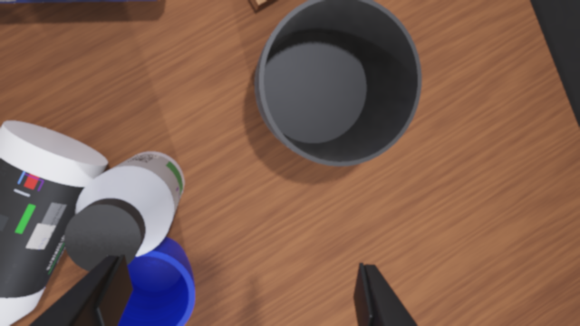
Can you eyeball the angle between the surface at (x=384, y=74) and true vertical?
about 6 degrees
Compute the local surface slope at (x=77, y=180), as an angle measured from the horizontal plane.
about 51 degrees
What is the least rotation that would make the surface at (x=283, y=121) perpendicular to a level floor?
about 90 degrees
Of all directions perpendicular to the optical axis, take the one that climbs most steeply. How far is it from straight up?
about 77 degrees
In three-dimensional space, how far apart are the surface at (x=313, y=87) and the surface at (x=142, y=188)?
about 6.3 inches
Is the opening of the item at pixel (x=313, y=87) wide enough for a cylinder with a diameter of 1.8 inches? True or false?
true
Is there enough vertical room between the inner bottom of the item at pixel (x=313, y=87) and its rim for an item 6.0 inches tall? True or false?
false
